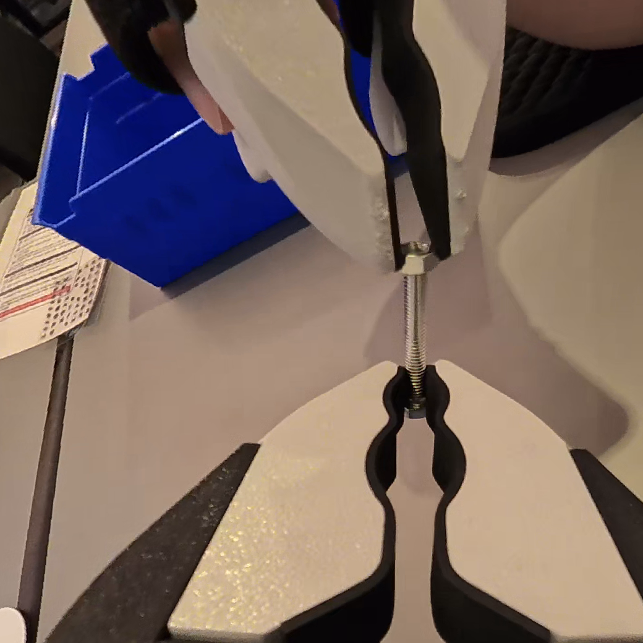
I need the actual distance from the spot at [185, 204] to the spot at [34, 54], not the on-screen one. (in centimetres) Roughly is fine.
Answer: 115cm
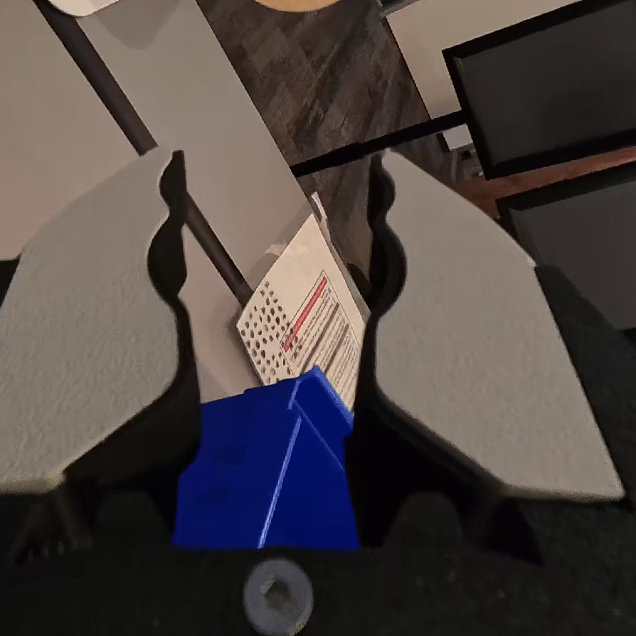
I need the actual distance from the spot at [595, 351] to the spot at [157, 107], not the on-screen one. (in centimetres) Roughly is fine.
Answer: 39cm
